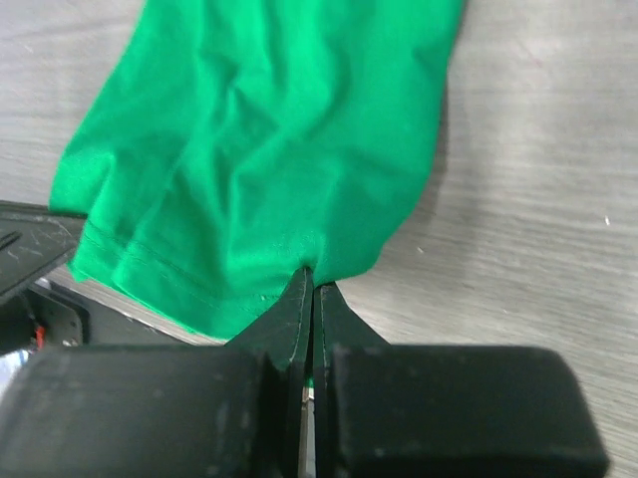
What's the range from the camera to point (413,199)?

17.9 centimeters

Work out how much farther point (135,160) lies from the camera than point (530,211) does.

2.9 centimeters

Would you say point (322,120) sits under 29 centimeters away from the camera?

yes

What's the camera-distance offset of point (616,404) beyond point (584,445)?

12.9 centimeters

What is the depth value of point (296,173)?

18.8 centimeters

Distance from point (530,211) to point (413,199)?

4.9 centimeters

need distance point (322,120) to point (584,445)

17.9 centimeters

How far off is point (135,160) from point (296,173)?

8.0 centimeters

